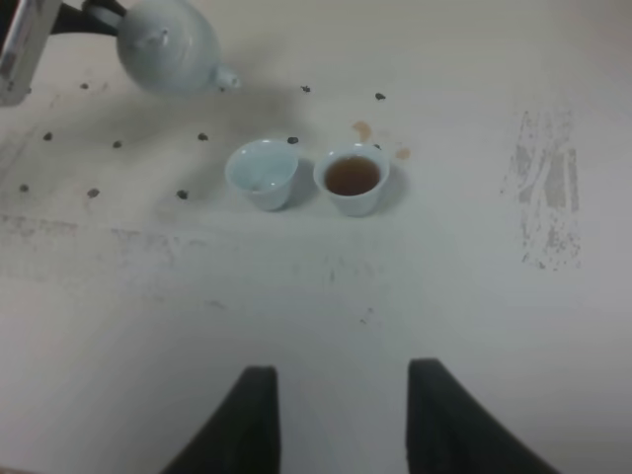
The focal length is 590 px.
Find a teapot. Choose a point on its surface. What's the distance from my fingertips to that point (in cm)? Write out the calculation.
Where the fingertips would meet: at (337, 393), depth ≈ 12.0 cm
Teapot: at (168, 46), depth ≈ 41.8 cm
Forward = object depth − fingertip depth = 41.8 − 12.0 = 29.8 cm
Right of the fingertips ≈ -10.6 cm
Down from the fingertips ≈ -16.6 cm
Total distance = √(forward² + right² + down²) = √(29.8² + (-10.6)² + (-16.6)²) = 35.7 cm
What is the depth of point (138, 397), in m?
0.403
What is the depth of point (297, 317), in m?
0.423
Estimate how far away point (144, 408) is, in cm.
39.7
